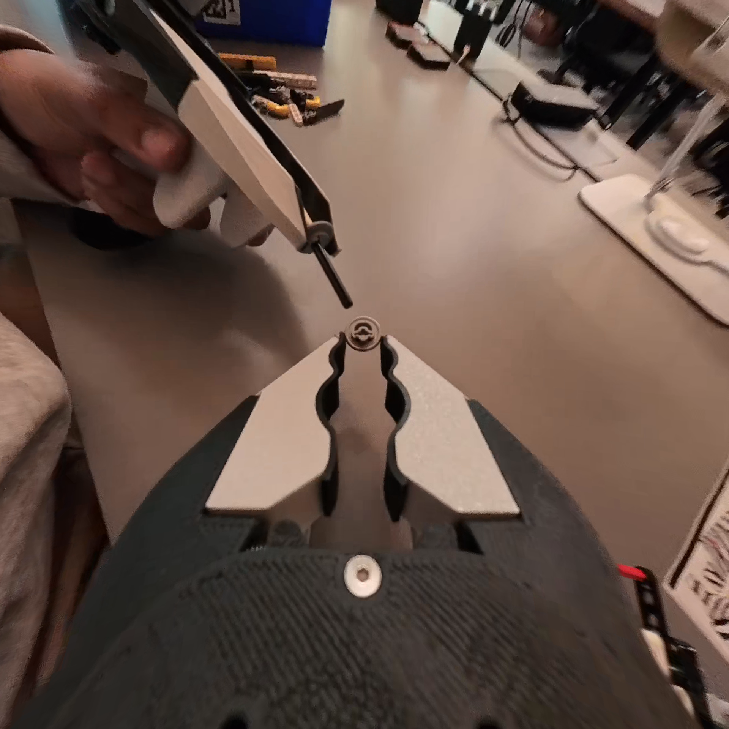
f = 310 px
Judge whether the spot at pixel 388,594 lies more than 0.1 metres away from the camera. Nope.
Give the depth of the spot at pixel 299,276 relative to the camera. That's 0.225 metres.
Check if the spot at pixel 420,374 is closer to camera than the spot at pixel 224,375. Yep.
Depth reading at the spot at pixel 664,500? The camera is 0.206 metres from the spot at pixel 664,500.
Kindly provide the distance between the spot at pixel 224,375 and the spot at pixel 420,374. About 0.124 metres, straight-line.
I want to know how far the spot at pixel 272,344 is from the camera. Roughly 0.194 metres.
The spot at pixel 190,183 is how far from the camera? It's about 0.130 metres away.
